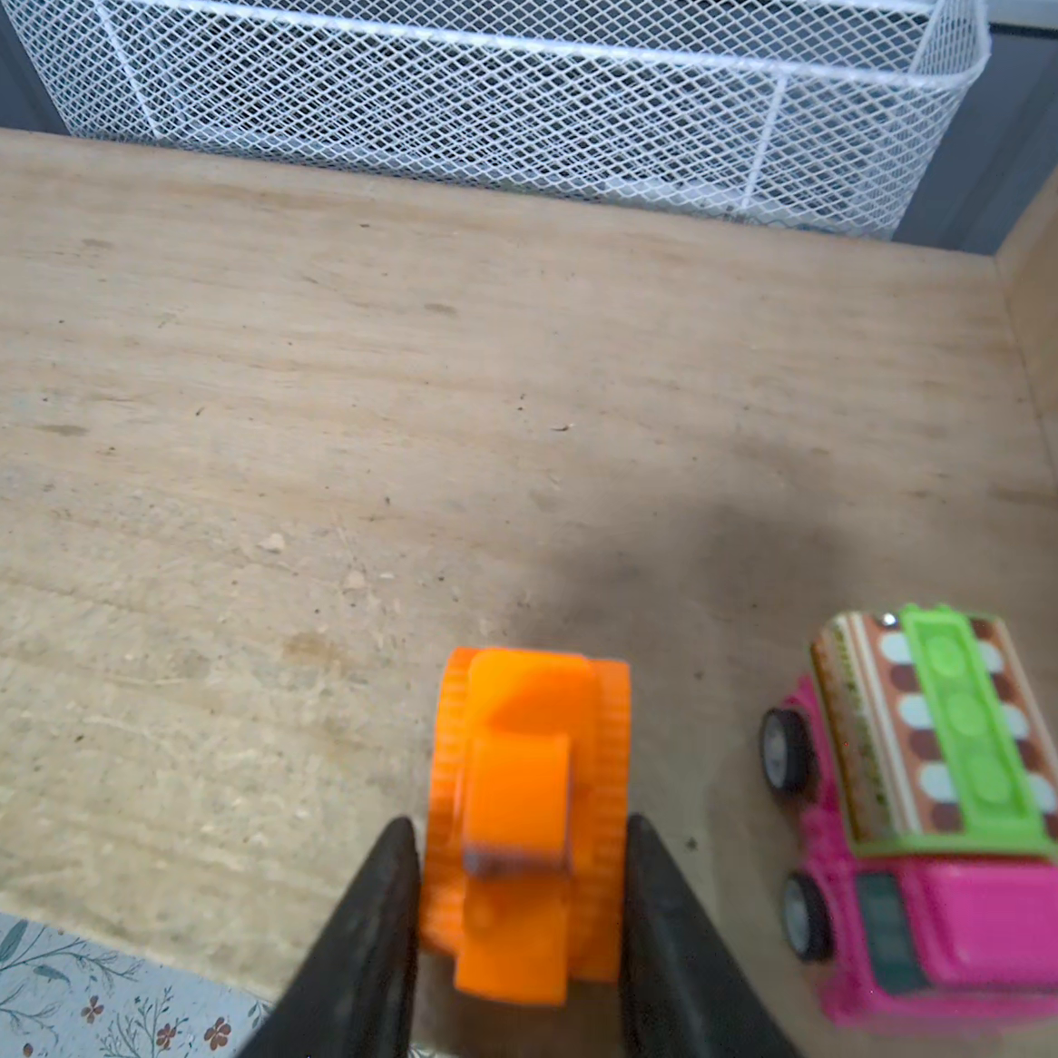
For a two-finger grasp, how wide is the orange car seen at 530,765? The span of the orange car seen at 530,765 from edge to edge is 26 millimetres.
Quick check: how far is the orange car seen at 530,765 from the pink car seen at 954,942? A straight line from the orange car seen at 530,765 to the pink car seen at 954,942 would be 54 millimetres long.
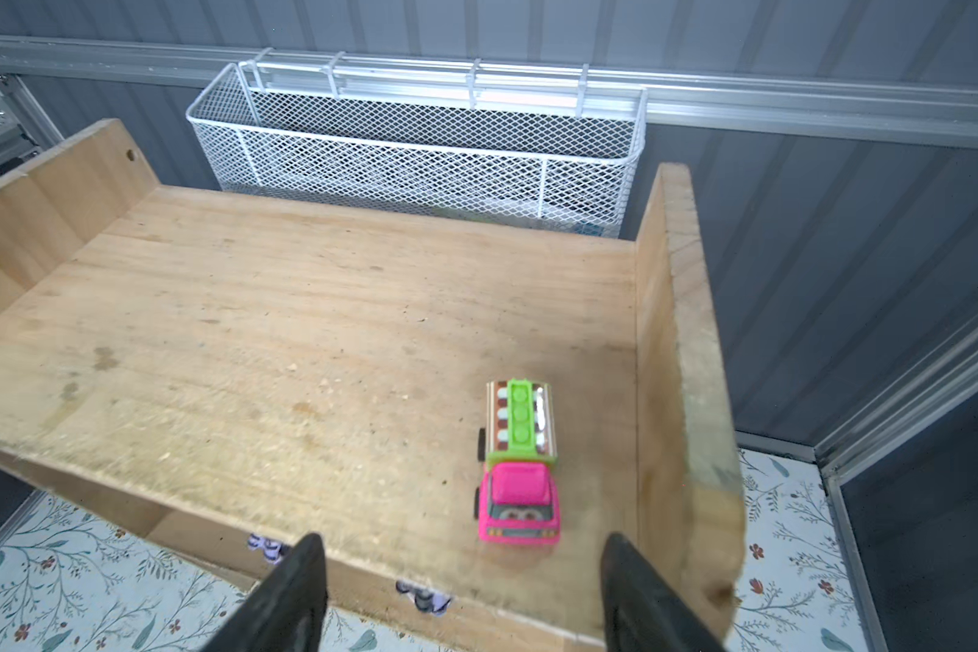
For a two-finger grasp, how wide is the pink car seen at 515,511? The span of the pink car seen at 515,511 from edge to edge is 30 millimetres.
